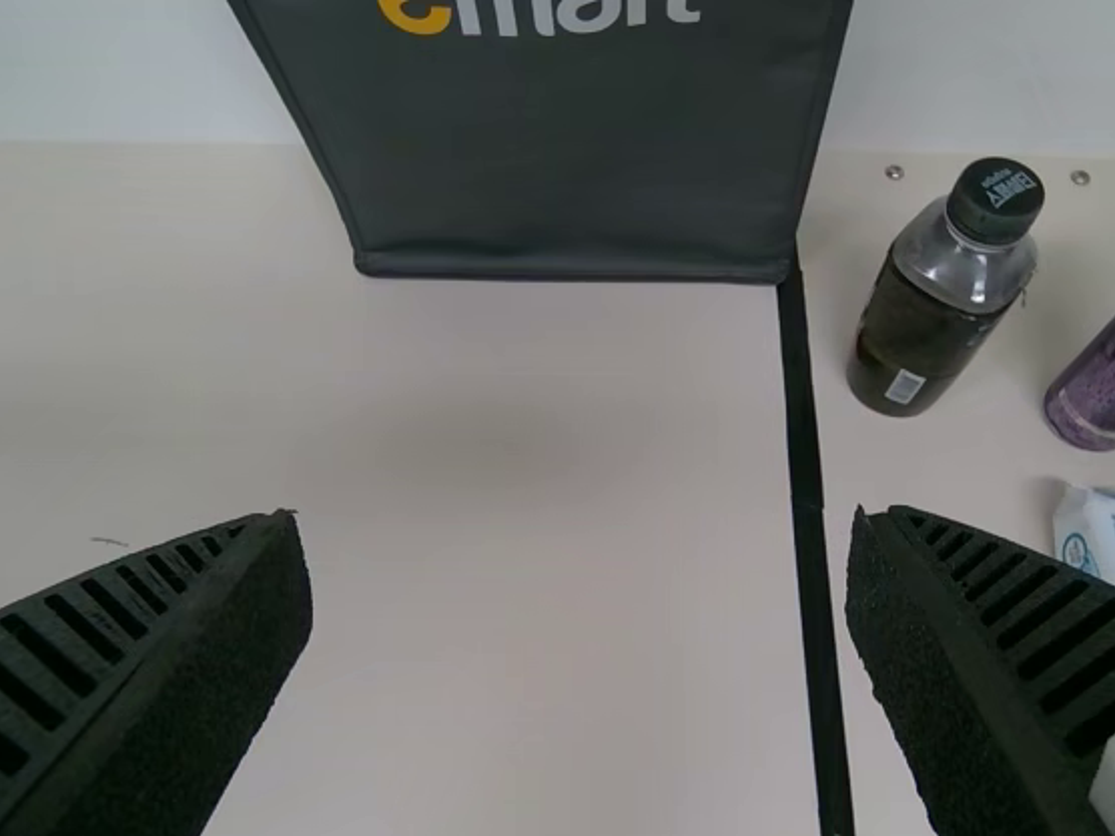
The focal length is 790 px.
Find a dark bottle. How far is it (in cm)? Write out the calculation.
Position in the image: (961, 261)
Edge pixels: (893, 245), (995, 323)
Span in pixels = sqrt((995 - 893)^2 + (323 - 245)^2) = 128 px
Actual span ≈ 6.6 cm
Depth = focal length * actual span / span in pixels = 790 * 6.6 / 128 = 40.7 cm
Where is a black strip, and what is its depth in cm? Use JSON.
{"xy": [797, 359], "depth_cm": 51.9}
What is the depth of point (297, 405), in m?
0.50
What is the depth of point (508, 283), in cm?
54.4
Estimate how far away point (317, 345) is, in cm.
52.3
